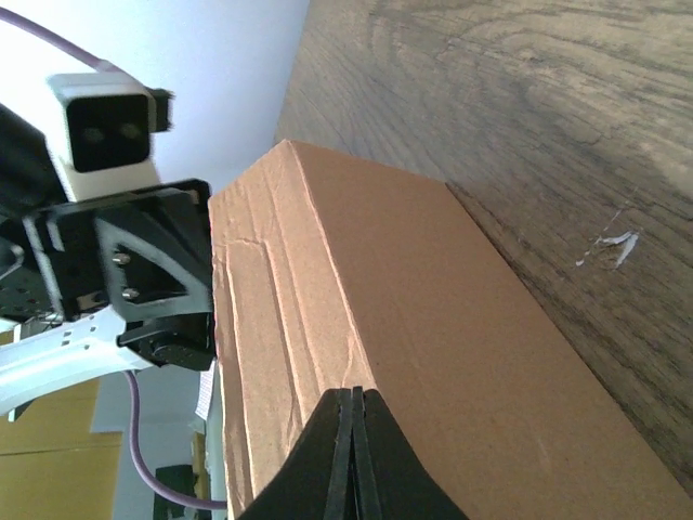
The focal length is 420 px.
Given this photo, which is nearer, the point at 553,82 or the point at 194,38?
the point at 553,82

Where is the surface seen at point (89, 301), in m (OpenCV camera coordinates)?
(-0.147, 0.024, 0.241)

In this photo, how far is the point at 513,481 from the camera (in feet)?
0.33

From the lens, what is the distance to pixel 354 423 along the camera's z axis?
0.08m

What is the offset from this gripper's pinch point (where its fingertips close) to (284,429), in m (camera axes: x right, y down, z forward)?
(-0.018, 0.012, 0.020)

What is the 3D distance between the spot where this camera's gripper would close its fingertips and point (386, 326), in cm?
3.3

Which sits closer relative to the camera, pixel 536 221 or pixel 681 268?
pixel 681 268

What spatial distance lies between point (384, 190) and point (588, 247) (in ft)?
0.28

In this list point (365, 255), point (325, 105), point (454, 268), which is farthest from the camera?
point (325, 105)

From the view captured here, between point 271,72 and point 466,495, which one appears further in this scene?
point 271,72

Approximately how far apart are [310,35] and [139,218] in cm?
37.4

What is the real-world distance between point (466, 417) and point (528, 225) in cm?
10.0

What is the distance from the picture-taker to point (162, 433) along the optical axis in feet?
11.41

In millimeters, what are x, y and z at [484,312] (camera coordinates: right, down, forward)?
(50, 19, 149)

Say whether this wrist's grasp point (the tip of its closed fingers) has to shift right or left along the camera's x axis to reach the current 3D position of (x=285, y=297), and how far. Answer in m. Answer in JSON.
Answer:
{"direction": "left", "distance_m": 0.021}

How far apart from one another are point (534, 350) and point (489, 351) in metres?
0.02

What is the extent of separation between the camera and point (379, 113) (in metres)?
0.32

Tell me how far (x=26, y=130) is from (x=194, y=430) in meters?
3.83

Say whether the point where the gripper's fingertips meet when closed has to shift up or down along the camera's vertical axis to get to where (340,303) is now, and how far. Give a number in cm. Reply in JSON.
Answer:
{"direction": "up", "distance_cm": 2.2}

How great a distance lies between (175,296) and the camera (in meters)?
0.22

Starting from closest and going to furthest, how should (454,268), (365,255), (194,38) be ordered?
(365,255)
(454,268)
(194,38)

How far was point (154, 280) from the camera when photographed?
23.6 cm

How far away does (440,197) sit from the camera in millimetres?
213

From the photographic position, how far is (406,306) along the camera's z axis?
0.13m

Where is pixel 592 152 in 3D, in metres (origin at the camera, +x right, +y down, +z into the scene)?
(0.092, -0.040, 0.155)

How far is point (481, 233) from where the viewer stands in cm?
20.1

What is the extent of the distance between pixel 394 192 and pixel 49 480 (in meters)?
3.80
